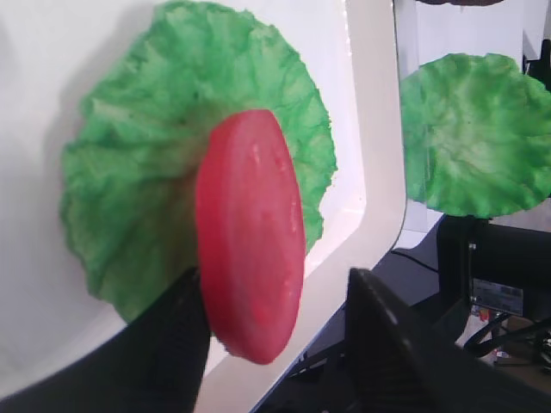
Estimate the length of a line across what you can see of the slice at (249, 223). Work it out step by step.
Real size ≈ 6.9 cm
Endpoints: (241, 112), (260, 363)
Apparent size = √((260 - 241)² + (363 - 112)²) = 252 px
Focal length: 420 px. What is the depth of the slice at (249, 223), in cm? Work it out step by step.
Distance from the camera = focal length · real size / apparent size = 420 · 6.9 / 252 = 11.5 cm
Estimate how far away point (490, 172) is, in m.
0.29
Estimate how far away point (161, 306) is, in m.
0.09
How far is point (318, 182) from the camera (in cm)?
19.2
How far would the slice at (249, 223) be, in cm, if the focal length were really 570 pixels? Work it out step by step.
Distance from the camera = focal length · real size / apparent size = 570 · 6.9 / 252 = 15.6 cm
